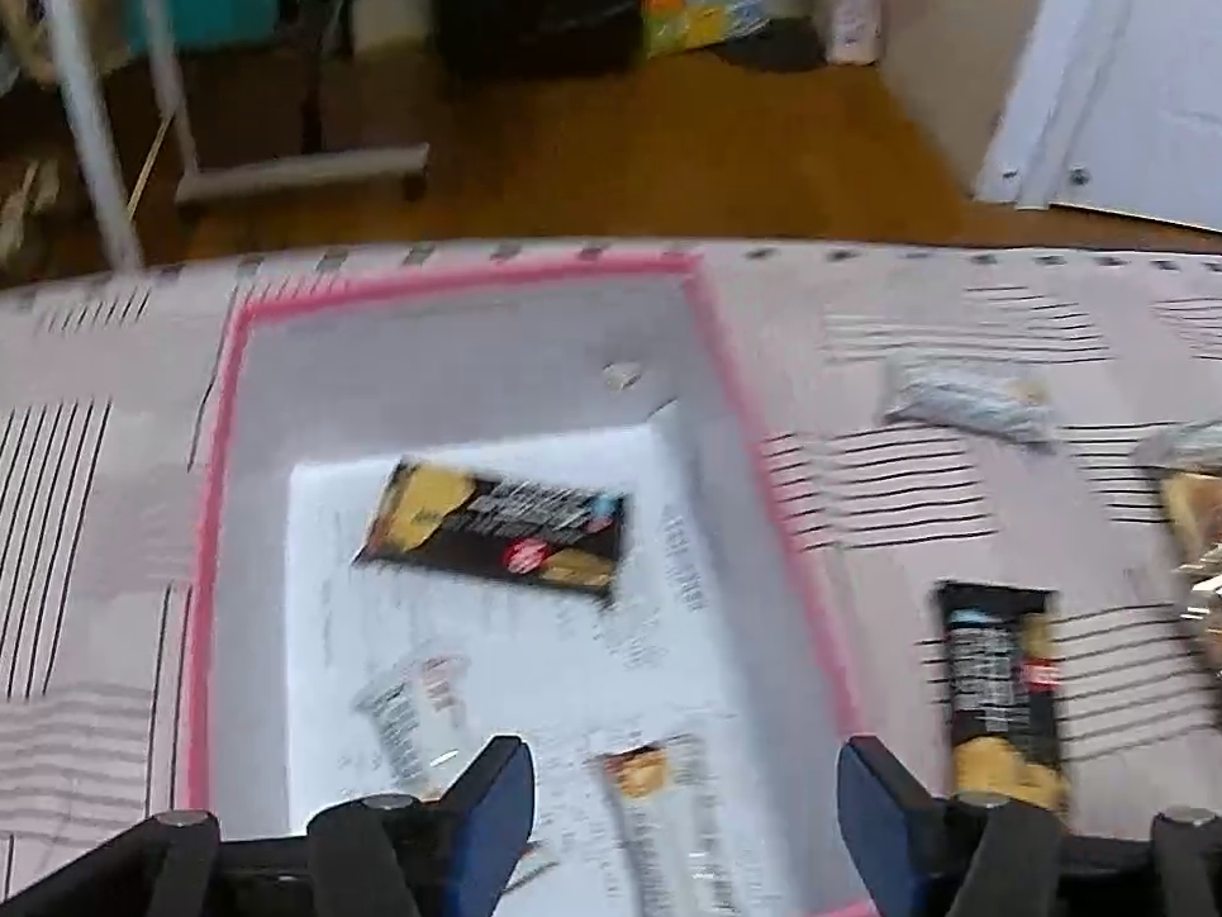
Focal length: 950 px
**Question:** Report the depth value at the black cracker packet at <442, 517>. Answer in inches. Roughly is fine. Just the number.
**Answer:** 17

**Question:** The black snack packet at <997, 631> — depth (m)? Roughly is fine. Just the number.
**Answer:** 0.42

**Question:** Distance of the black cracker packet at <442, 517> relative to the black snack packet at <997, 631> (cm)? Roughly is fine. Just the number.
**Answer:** 26

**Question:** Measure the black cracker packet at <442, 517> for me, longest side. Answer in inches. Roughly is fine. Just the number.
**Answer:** 5

